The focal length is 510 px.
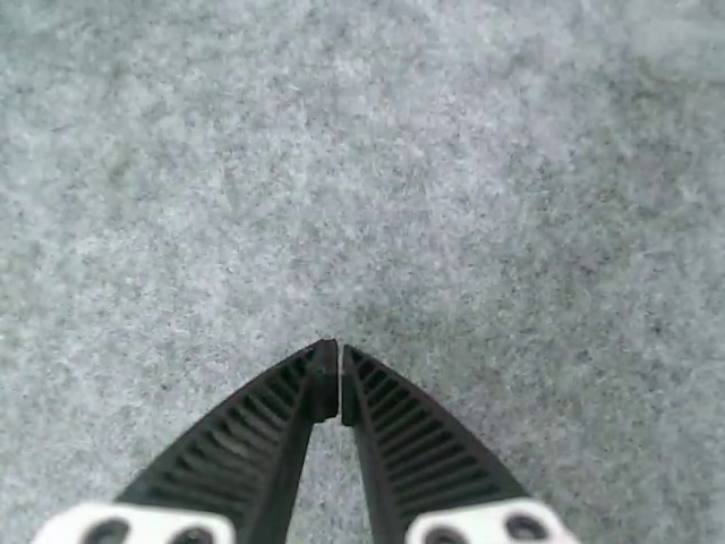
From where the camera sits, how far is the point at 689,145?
139mm

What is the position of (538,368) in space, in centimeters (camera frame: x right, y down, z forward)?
(4.4, 2.5, 13.5)

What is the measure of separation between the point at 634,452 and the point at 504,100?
0.10 meters

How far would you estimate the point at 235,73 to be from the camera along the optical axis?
5.77 inches

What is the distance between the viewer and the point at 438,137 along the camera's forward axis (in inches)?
5.61

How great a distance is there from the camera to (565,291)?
137 mm

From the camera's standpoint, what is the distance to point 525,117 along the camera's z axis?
0.14 metres

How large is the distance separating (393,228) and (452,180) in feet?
0.07

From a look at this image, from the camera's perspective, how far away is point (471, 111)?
0.14 m

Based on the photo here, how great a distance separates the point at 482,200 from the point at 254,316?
0.07 m

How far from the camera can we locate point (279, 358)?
0.14 m

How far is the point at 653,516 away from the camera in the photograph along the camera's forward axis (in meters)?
0.13

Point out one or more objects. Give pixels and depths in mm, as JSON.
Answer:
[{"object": "bare grey bench", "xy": [453, 170], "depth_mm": 141}]

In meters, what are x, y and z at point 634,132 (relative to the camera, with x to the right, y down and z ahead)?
(0.071, -0.038, 0.140)
